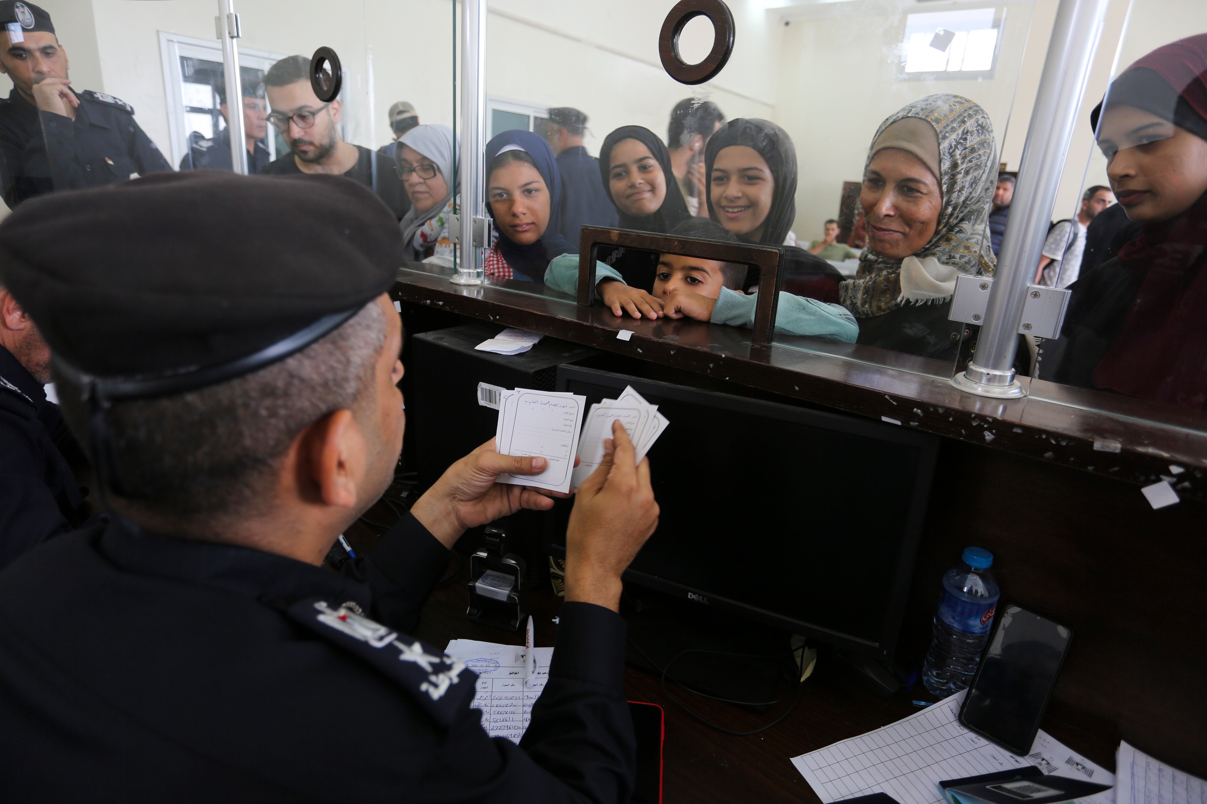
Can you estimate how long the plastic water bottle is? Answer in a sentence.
It measures roughly 0.196 meters.
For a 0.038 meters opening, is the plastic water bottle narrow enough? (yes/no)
No.
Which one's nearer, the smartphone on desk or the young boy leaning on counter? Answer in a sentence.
The smartphone on desk is nearer.
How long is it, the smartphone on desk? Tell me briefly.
Roughly 0.164 meters at its longest.
